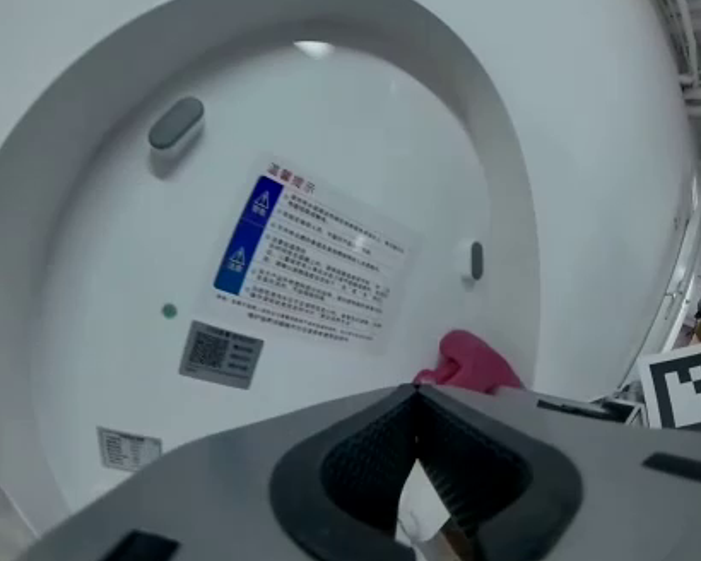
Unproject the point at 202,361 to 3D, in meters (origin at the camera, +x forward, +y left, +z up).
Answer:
(0.167, 0.100, -0.054)

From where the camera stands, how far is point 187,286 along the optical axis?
0.516ft

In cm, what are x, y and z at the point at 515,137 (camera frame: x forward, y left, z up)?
(18.9, -15.1, 13.7)

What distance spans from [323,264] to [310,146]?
8.4 cm

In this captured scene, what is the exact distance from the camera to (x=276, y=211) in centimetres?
17.1

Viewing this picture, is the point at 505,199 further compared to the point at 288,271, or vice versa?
the point at 505,199

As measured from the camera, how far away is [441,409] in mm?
84

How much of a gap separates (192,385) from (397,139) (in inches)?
9.44

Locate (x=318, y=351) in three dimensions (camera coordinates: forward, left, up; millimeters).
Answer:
(198, 25, -54)

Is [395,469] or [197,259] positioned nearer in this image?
[395,469]

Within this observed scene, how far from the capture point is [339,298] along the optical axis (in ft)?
0.649

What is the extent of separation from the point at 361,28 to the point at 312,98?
0.255 feet

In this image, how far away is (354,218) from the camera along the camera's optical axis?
0.193m

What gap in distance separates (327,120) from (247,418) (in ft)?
0.738

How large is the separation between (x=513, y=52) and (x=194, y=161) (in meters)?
0.554

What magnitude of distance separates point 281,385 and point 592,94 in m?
0.903

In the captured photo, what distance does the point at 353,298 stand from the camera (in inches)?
7.94

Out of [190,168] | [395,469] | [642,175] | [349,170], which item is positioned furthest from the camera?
[642,175]

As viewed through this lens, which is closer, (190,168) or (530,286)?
(190,168)

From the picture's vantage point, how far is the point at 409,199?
207mm

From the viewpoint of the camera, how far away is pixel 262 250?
0.172m

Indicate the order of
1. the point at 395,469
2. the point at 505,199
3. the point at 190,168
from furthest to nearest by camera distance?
the point at 505,199
the point at 190,168
the point at 395,469

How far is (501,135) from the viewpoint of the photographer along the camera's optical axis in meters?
0.198
